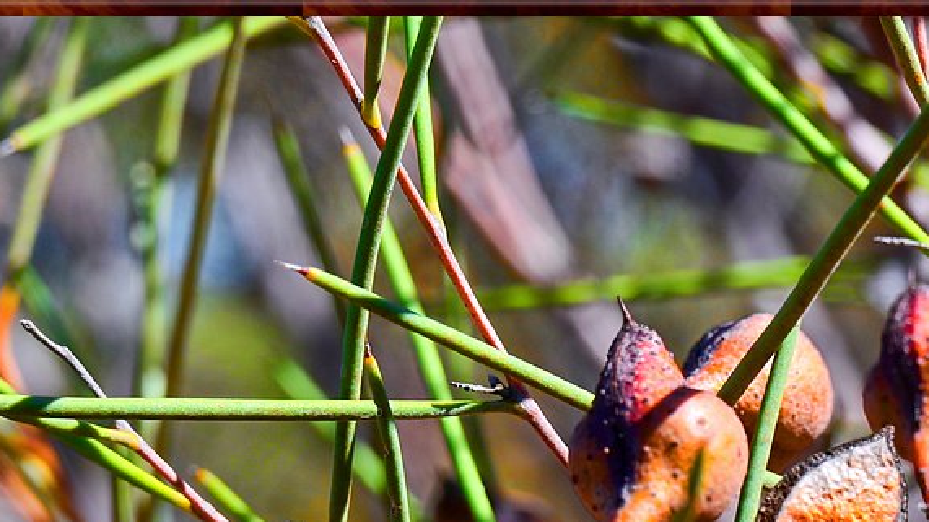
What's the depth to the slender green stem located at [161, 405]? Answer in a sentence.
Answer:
Along the camera's viewing axis, the slender green stem located at [161, 405] is 6.7in out.
